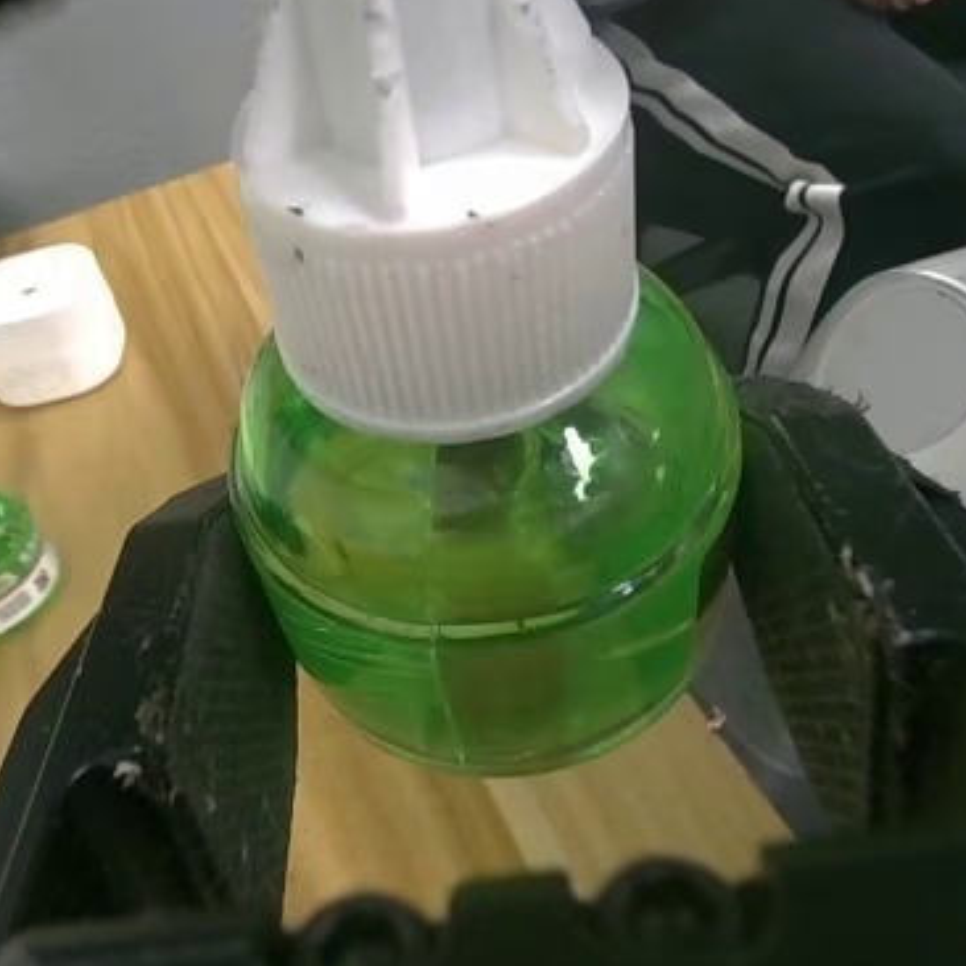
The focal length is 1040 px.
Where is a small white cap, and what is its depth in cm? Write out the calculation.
Pixel: (436, 130)
Edges: (246, 108), (626, 108)
Apparent span = 626 − 246 = 380 px
Real span ≈ 2.4 cm
Distance = focal length × real span / apparent span = 1040 × 2.4 / 380 = 6.6 cm
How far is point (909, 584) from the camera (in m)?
0.065
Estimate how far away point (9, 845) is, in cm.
6.2
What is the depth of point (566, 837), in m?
0.223
